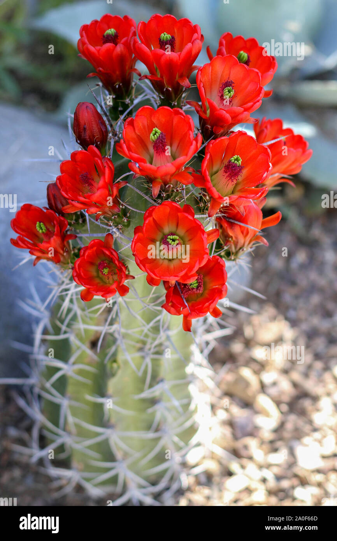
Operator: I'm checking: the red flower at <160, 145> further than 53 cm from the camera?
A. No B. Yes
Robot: A. No
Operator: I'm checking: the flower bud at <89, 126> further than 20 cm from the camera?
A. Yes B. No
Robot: A. Yes
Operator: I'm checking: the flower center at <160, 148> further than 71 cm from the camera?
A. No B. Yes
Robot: A. No
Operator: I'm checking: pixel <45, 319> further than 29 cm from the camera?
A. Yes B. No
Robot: A. Yes
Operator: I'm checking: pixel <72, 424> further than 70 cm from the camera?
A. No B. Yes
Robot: A. No
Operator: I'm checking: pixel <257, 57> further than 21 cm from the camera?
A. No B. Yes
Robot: B. Yes
